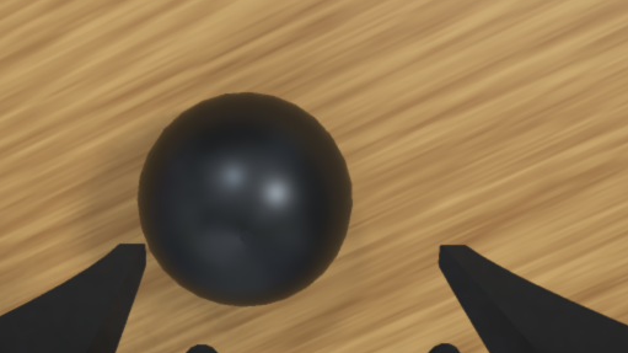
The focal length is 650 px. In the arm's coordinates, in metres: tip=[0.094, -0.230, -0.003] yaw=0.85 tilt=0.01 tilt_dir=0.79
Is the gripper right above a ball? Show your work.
Ball: pixel (245, 199)
Where the gripper would land: (289, 231)
Error right in the picture: about -0.011 m
Error up in the picture: about 0.009 m
Picture right, in the arm's axes = (cos(yaw), sin(yaw)) = (cos(0.85), sin(0.85)) = (0.660, 0.751)
Picture up, in the arm's axes = (-sin(yaw), cos(yaw)) = (-0.751, 0.660)
Move = error right * picture right + error up * picture up = -0.011 * (0.660, 0.751) + 0.009 * (-0.751, 0.660) = (-0.014, -0.002) m
Target = tip + move = (0.094, -0.230) + (-0.014, -0.002) = (0.080, -0.232) m
Distance to move = sqrt((-0.014)^2 + (-0.002)^2) = 0.014 m
Lined up (within 0.02 m)? 0.014 < 0.02, so yes
